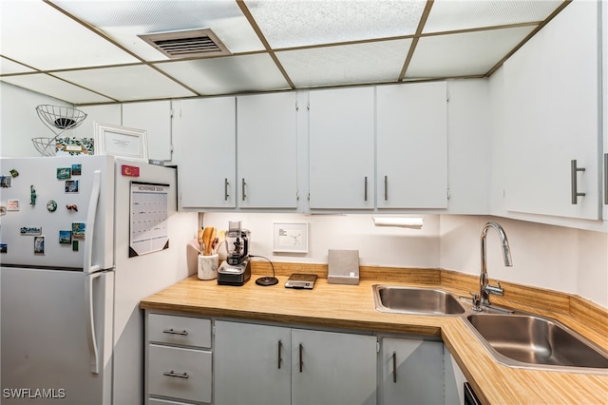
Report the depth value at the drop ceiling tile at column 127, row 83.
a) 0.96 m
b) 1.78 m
b

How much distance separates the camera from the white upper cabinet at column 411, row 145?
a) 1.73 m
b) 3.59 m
a

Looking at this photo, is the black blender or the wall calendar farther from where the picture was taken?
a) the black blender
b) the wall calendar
a

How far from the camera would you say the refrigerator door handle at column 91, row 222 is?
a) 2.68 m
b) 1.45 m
b

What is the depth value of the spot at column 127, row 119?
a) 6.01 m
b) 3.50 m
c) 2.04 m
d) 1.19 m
c

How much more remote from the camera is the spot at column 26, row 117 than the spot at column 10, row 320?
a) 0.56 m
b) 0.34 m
b

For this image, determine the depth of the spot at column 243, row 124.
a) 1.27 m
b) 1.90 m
b

